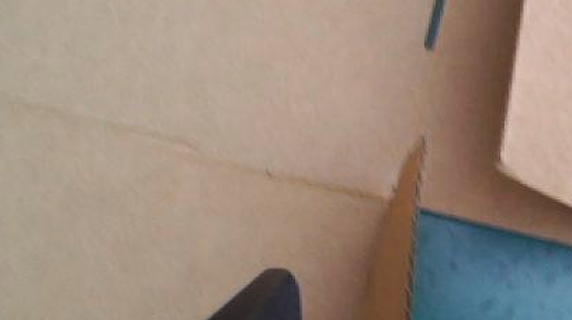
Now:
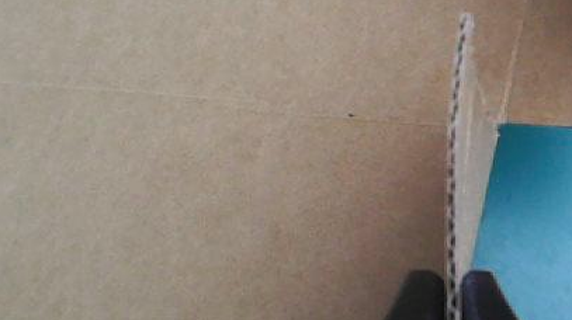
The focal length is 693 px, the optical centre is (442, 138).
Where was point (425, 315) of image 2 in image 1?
on the gripper
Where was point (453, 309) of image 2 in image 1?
on the gripper
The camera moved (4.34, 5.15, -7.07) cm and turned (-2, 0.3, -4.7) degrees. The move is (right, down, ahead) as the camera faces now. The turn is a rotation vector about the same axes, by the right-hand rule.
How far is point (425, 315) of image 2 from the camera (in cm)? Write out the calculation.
Match in image 1: it moves with the camera, so can't triangulate
Depth by eye ≈ 10.0 cm
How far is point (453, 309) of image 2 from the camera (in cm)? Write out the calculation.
Match in image 1: it moves with the camera, so can't triangulate
Depth by eye ≈ 10.1 cm
